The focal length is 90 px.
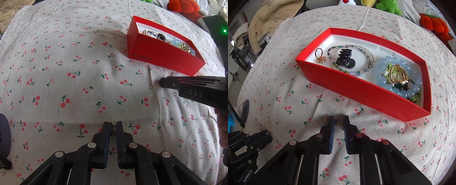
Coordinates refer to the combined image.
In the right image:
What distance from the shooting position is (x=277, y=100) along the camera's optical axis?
138 mm

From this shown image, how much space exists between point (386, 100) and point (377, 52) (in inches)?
3.15

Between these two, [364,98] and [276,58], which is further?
[276,58]

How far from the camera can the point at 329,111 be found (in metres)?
0.123

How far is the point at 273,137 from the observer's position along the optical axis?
111mm

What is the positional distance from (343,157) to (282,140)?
103mm

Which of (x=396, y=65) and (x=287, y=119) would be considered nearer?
(x=396, y=65)

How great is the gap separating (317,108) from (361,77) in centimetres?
7.6

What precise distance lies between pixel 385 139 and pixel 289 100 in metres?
0.150

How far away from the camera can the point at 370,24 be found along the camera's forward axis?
0.688ft

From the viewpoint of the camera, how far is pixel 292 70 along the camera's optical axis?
160 millimetres

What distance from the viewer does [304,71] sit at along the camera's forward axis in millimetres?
120

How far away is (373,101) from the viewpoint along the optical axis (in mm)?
100

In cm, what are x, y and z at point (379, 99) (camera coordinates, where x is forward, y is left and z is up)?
(8.8, -4.4, -0.4)

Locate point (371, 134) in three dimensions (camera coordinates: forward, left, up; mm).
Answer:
(105, -43, -51)

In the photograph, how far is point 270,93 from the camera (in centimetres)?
14.8

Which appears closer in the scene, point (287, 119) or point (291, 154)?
point (291, 154)
